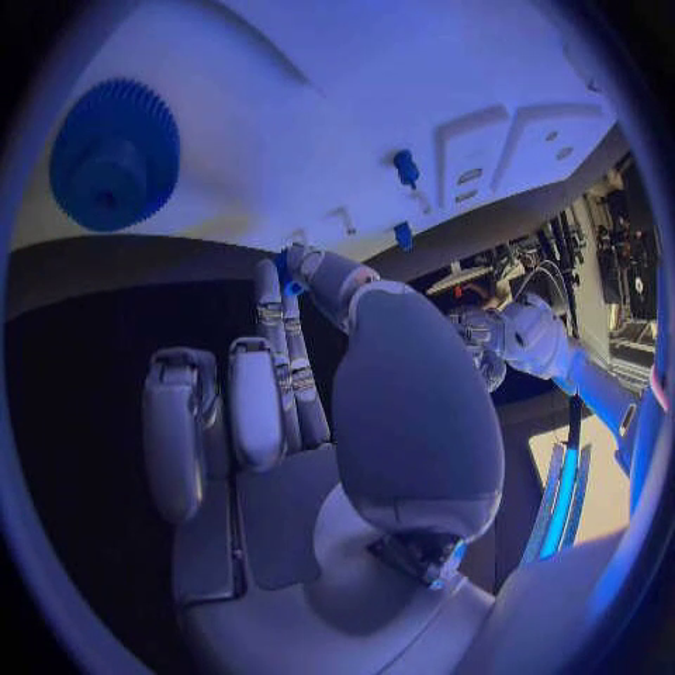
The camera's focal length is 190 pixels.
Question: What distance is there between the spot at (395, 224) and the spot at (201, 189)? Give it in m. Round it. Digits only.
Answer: 0.20

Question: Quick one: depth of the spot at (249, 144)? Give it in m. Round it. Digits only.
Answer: 0.07

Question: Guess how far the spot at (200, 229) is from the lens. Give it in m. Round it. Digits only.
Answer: 0.11

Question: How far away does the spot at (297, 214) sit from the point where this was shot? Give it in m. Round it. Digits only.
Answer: 0.14

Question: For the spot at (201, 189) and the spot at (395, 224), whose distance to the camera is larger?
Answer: spot at (395, 224)

